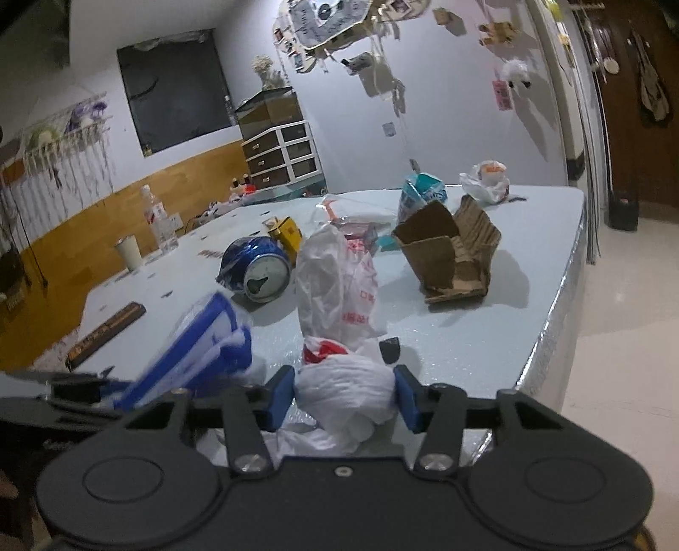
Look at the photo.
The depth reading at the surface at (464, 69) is 80.2 centimeters.
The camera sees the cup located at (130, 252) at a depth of 81.8 centimeters.
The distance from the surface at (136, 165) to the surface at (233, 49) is 94.2 centimeters.
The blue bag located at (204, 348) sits 19.0 centimeters from the camera.
